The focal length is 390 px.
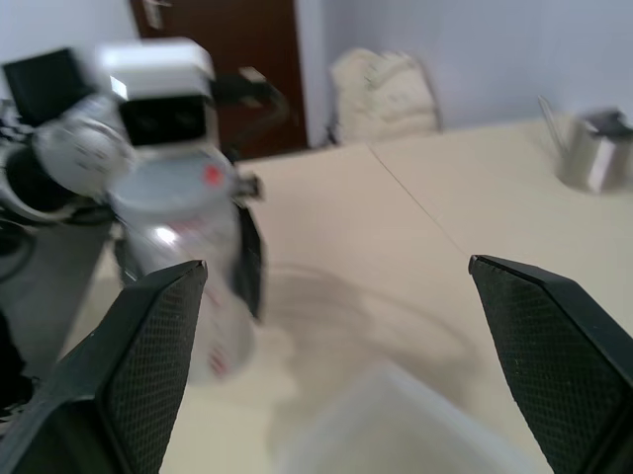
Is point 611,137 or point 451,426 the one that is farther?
point 611,137

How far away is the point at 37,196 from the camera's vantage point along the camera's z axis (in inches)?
11.33

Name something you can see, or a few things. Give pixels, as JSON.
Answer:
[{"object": "jar", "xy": [187, 257]}]

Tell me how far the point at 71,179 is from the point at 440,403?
0.301 meters

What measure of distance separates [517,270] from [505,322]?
0.041 ft

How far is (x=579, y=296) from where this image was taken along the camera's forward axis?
70 millimetres

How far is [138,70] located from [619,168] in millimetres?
563

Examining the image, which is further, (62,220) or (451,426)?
(62,220)

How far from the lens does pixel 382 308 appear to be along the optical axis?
0.346 m

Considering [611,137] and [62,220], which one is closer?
[62,220]

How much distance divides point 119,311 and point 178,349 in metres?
0.017

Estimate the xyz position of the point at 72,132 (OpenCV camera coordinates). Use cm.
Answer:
(-15.7, -6.8, 25.9)

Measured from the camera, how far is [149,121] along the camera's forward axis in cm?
17.7

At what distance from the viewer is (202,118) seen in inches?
7.22

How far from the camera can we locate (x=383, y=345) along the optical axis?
311mm

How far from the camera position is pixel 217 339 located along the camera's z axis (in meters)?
0.183

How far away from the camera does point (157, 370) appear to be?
7.0cm

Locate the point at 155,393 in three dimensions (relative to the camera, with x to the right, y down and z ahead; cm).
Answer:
(-2.7, 2.8, 6.8)
